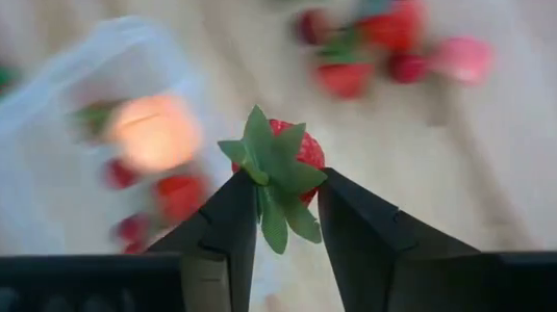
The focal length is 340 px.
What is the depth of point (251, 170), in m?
0.102
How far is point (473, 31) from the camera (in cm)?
19.2
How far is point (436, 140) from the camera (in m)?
0.206
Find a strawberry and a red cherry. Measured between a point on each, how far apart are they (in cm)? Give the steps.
Strawberry: at (179, 190), depth ≈ 24.5 cm
Red cherry: at (122, 177), depth ≈ 25.6 cm
Difference in the image plane ≈ 4.7 cm
Depth difference = 25.6 − 24.5 = 1.1 cm
Straight-line distance = √(difference in the image plane² + depth difference²) = √(4.7² + 1.1²) = 4.8 cm
